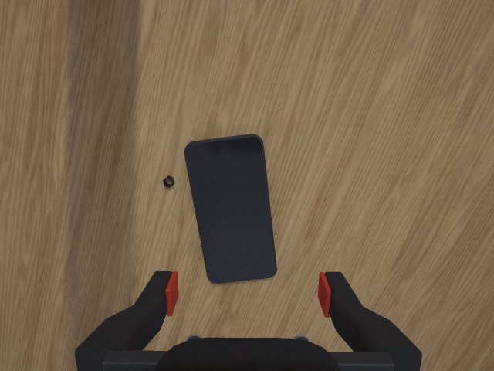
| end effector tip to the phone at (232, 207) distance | 0.16 m. |
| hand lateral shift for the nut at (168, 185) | Left: 0.08 m. |
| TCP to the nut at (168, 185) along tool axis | 0.16 m. |
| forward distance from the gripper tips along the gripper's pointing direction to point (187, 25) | 0.16 m. |
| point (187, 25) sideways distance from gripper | Left: 0.05 m. |
